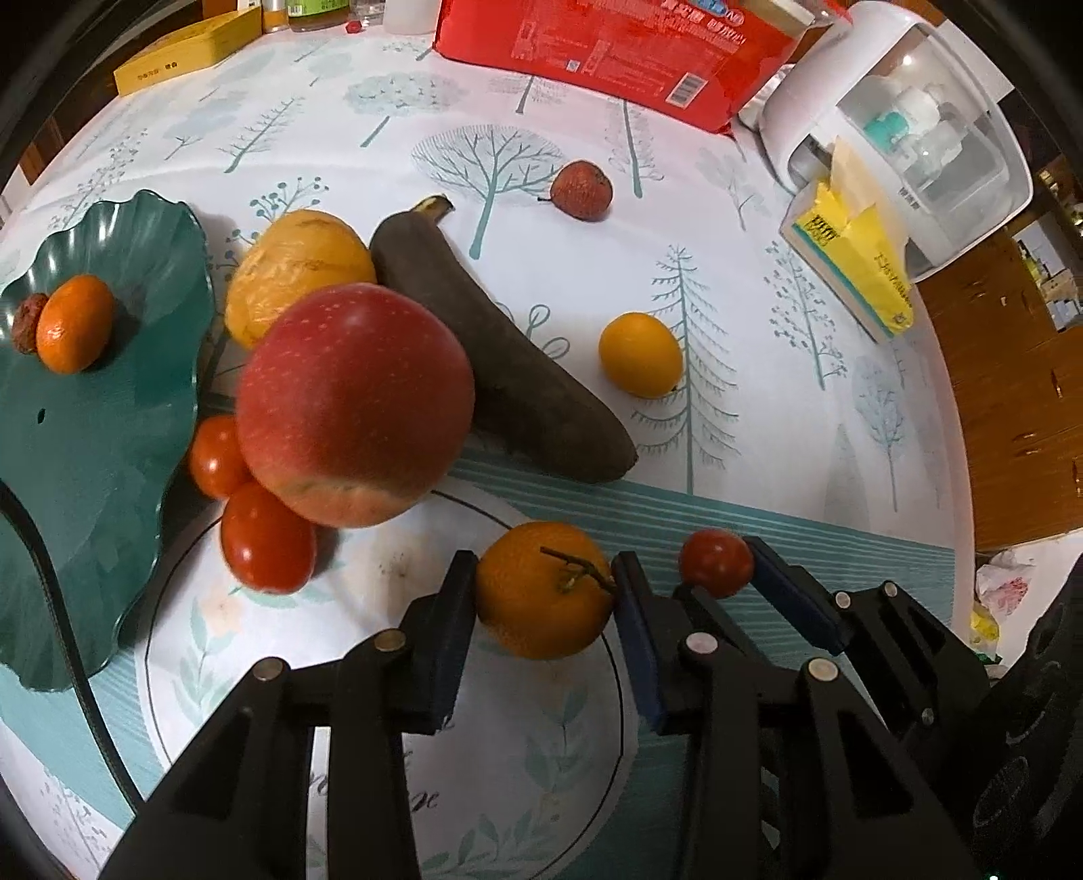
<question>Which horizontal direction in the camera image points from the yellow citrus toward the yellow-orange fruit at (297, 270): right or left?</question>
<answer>Left</answer>
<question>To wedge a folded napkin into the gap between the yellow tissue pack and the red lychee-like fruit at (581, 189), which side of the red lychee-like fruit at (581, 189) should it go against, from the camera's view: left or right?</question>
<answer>Right</answer>
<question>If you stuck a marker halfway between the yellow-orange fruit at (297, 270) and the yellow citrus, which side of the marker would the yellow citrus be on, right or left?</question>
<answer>Right</answer>
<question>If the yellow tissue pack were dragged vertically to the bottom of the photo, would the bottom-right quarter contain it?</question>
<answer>Yes</answer>
